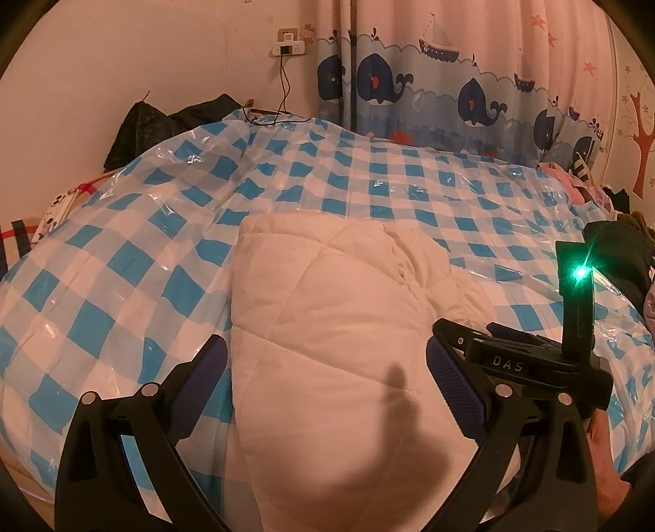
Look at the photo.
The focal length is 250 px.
pixel (280, 440) depth from viewpoint: 11 centimeters.
measured depth of pixel (483, 245): 48 centimeters.
foreground pick, pixel (464, 103) vs pixel (445, 209): Pixel (445, 209).
nearest to cam (pixel (335, 282)|pixel (139, 182)): Pixel (335, 282).
sensor-to-pixel (339, 427) distance: 12 centimeters.
pixel (483, 245) → pixel (464, 103) length: 72 centimeters.
